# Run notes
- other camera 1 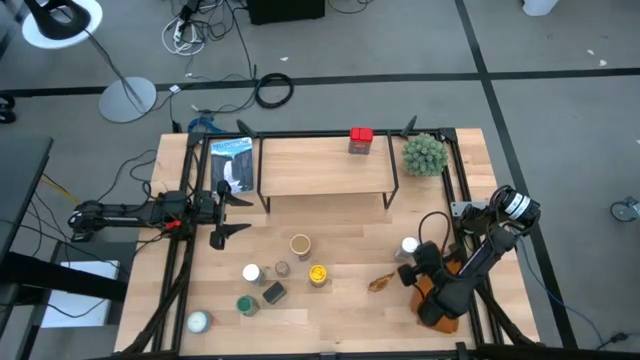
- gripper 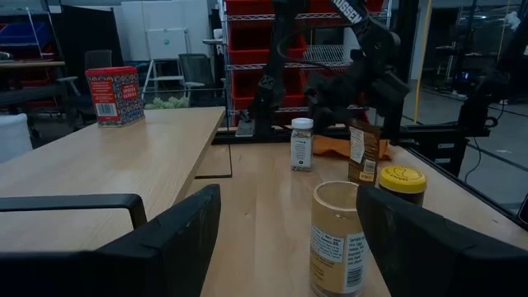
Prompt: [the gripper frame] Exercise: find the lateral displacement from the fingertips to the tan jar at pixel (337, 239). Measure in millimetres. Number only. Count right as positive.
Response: 55

